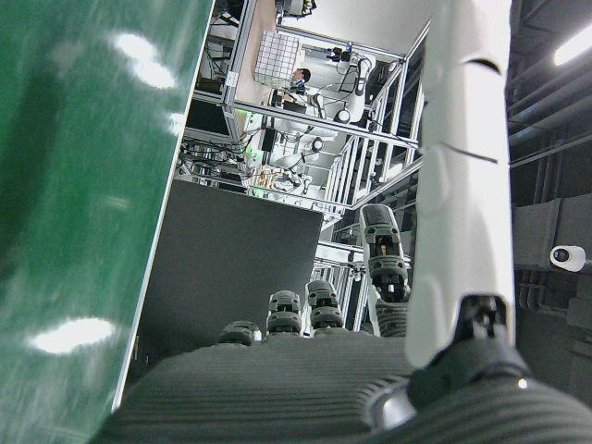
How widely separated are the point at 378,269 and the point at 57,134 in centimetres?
19.0

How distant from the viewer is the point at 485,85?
0.125 metres

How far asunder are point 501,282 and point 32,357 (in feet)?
0.502

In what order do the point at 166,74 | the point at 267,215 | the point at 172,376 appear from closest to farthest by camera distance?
1. the point at 172,376
2. the point at 166,74
3. the point at 267,215

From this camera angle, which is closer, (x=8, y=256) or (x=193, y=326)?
(x=8, y=256)

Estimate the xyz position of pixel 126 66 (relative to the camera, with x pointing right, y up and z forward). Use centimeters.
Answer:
(-6.8, 6.3, 17.1)

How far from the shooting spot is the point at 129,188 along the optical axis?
208mm

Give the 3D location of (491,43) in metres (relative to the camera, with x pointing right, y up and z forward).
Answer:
(0.056, 0.053, 0.124)

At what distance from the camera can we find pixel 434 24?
0.134 m

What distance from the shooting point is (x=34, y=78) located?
0.121m

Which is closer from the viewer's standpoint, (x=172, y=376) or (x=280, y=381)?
(x=172, y=376)

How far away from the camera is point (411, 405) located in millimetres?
121

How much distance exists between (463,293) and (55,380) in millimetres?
154

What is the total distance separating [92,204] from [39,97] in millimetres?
54

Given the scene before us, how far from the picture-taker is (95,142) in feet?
0.526

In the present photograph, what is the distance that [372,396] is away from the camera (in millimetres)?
127

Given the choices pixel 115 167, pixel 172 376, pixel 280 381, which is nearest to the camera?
pixel 172 376

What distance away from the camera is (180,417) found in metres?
0.097

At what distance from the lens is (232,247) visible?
0.562 metres

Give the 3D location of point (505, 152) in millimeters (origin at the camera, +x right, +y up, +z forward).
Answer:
(62, 22, 128)

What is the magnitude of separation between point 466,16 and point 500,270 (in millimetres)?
75

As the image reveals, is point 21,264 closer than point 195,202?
Yes

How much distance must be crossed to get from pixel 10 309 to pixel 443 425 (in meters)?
0.129
